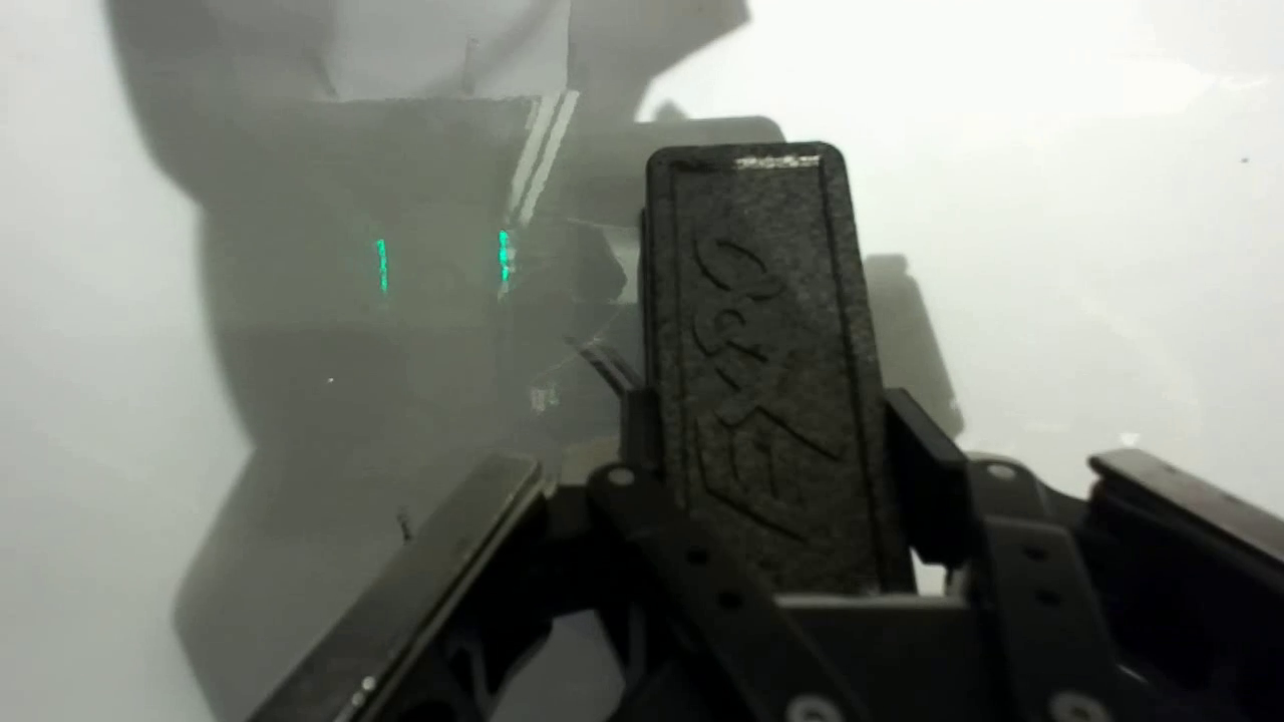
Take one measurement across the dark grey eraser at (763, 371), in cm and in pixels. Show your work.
Physical size ≈ 5.1 cm
Edge pixels: (653, 389), (876, 354)
Size in the image = √((876 − 653)² + (389 − 354)²) = 226 px
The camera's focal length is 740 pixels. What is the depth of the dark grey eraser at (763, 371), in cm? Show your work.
Distance from the camera = focal length × physical size / size in the image = 740 × 5.1 / 226 = 16.7 cm
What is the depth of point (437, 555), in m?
0.101
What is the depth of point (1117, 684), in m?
0.072
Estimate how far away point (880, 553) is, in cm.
14.4
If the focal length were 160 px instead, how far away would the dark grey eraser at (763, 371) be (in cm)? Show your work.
Distance from the camera = focal length × physical size / size in the image = 160 × 5.1 / 226 = 3.6 cm
